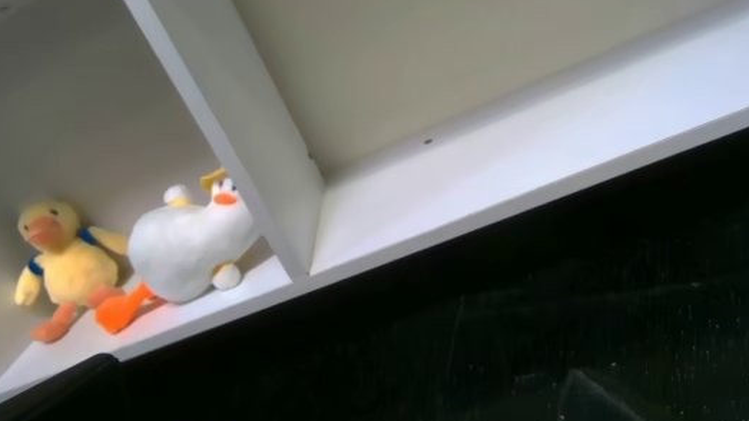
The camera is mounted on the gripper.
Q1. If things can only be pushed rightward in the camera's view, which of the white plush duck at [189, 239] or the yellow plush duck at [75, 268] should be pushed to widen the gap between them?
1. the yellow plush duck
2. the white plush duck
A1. 2.

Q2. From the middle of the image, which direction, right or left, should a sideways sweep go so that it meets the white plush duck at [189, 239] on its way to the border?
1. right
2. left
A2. 2.

